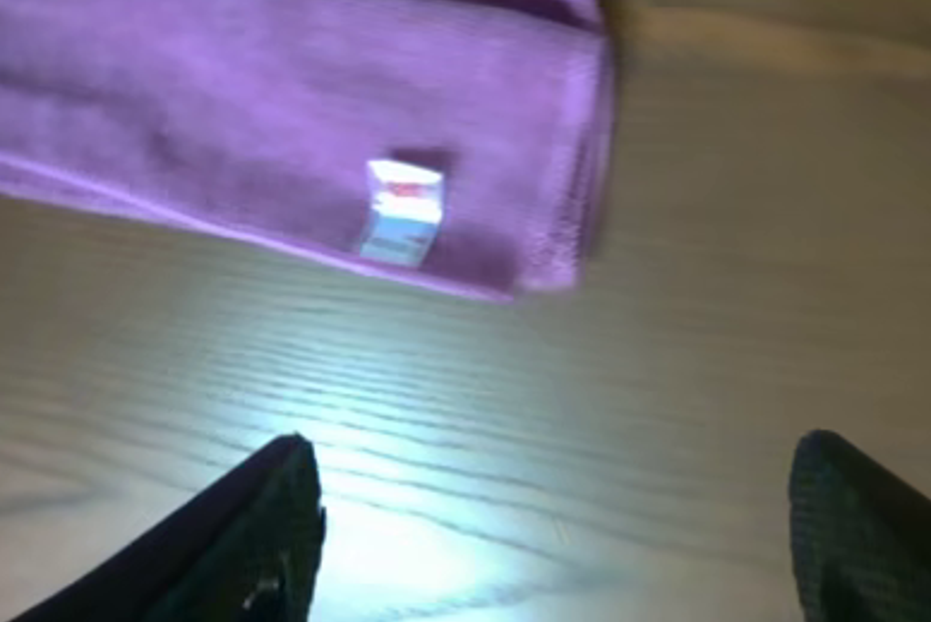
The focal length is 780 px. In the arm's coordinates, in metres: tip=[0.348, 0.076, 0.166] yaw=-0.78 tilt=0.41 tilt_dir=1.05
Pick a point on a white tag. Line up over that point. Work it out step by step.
White tag: pixel (404, 186)
Where the gripper would land: (605, 292)
Offset right in the picture: about -0.071 m
Offset up in the picture: about 0.036 m
Picture right, in the arm's axes = (cos(yaw), sin(yaw)) = (cos(-0.78), sin(-0.78)) = (0.711, -0.703)
Picture up, in the arm's axes = (-sin(yaw), cos(yaw)) = (0.703, 0.711)
Move = offset right * picture right + offset up * picture up = -0.071 * (0.711, -0.703) + 0.036 * (0.703, 0.711) = (-0.025, 0.076) m
New position = tip + move = (0.348, 0.076) + (-0.025, 0.076) = (0.323, 0.152) m
Distance to move = sqrt((-0.025)^2 + 0.076^2) = 0.080 m
Lined up before moving (within 0.02 m)? 0.080 >= 0.02, so no
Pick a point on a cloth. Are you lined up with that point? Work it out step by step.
Cloth: pixel (154, 68)
Where the gripper would land: (605, 292)
Offset right in the picture: about -0.166 m
Offset up in the picture: about 0.079 m
Picture right, in the arm's axes = (cos(yaw), sin(yaw)) = (cos(-0.78), sin(-0.78)) = (0.711, -0.703)
Picture up, in the arm's axes = (-sin(yaw), cos(yaw)) = (0.703, 0.711)
Move = offset right * picture right + offset up * picture up = -0.166 * (0.711, -0.703) + 0.079 * (0.703, 0.711) = (-0.062, 0.173) m
New position = tip + move = (0.348, 0.076) + (-0.062, 0.173) = (0.286, 0.249) m
Distance to move = sqrt((-0.062)^2 + 0.173^2) = 0.184 m
Lined up (within 0.02 m)? 0.184 >= 0.02, so no
